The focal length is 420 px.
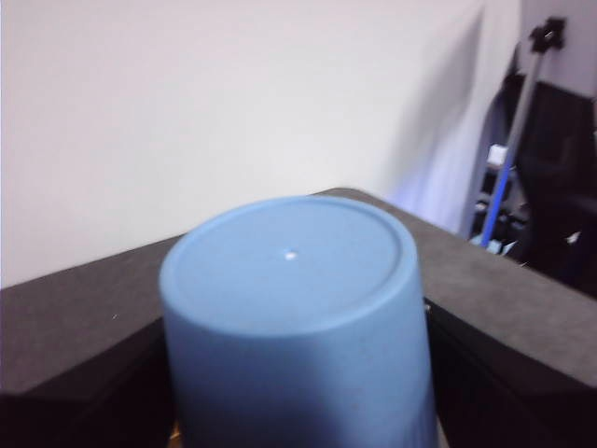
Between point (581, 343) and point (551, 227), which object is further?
point (551, 227)

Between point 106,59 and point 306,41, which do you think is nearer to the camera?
point 106,59

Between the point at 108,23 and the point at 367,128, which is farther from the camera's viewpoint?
the point at 367,128

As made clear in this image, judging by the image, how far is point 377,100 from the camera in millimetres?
899

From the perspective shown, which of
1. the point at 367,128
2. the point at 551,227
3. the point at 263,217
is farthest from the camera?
the point at 551,227

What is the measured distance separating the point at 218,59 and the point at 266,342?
24.95 inches

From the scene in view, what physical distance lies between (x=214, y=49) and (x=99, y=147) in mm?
216

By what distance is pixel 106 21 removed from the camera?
0.520 m

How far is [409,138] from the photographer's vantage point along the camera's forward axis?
1.025m

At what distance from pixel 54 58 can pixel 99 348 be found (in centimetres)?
34.3

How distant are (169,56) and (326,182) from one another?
0.414 metres

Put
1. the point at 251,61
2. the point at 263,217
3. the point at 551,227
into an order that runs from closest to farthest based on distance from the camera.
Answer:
1. the point at 263,217
2. the point at 251,61
3. the point at 551,227

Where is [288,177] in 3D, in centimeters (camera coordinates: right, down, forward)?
(-3.2, -9.2, 82.4)

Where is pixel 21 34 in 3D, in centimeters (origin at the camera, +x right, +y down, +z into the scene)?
(-31.4, -21.2, 46.9)

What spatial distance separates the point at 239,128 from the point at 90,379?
0.656 meters

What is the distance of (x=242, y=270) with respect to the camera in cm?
8.9

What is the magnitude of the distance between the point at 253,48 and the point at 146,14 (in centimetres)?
17.0

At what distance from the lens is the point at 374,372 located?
81 mm

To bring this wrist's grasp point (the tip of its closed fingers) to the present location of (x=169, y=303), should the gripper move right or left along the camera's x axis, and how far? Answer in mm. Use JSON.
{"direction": "left", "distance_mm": 27}

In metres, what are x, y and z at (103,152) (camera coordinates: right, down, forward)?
(-0.276, -0.098, 0.581)

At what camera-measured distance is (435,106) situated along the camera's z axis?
1.039m

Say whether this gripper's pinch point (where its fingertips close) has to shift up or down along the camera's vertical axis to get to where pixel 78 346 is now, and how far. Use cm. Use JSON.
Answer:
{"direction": "down", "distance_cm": 11.3}

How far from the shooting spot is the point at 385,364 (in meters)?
0.082

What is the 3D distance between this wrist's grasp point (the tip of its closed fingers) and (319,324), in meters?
0.057

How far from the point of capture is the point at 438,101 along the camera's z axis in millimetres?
1038

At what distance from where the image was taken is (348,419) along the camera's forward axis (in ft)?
0.263

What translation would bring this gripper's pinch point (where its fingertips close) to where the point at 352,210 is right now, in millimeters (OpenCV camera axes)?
(11, -30, -30)
